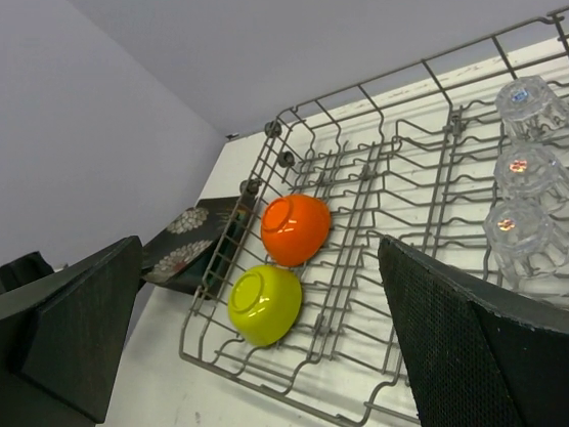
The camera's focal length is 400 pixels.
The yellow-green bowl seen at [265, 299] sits 514 mm from the camera.
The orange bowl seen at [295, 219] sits 564 mm from the camera.
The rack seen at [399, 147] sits 577 mm from the camera.
